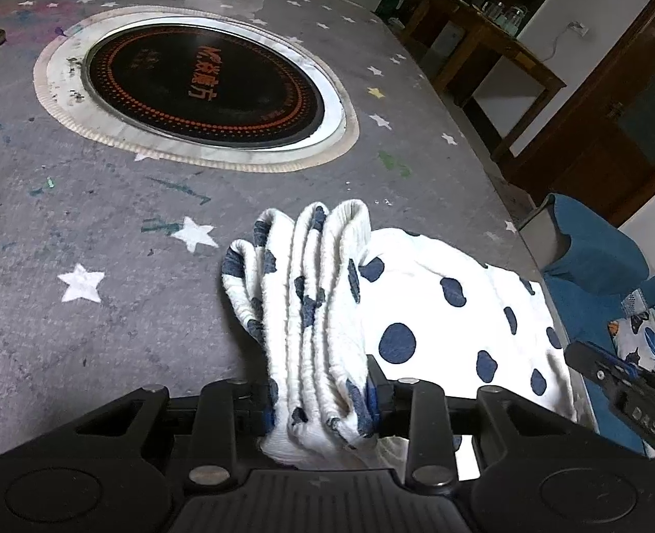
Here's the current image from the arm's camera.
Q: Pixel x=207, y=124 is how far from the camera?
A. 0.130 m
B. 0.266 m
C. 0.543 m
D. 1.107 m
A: B. 0.266 m
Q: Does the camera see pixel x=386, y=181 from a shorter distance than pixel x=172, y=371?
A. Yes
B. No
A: B. No
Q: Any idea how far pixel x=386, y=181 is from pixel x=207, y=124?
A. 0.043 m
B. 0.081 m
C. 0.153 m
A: C. 0.153 m
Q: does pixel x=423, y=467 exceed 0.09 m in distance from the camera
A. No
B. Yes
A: A. No
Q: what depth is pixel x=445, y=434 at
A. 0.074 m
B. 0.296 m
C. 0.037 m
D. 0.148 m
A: A. 0.074 m
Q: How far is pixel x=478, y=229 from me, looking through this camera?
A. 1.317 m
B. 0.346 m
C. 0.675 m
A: B. 0.346 m
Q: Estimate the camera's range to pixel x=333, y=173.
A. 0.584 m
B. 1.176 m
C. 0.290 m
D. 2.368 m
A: C. 0.290 m
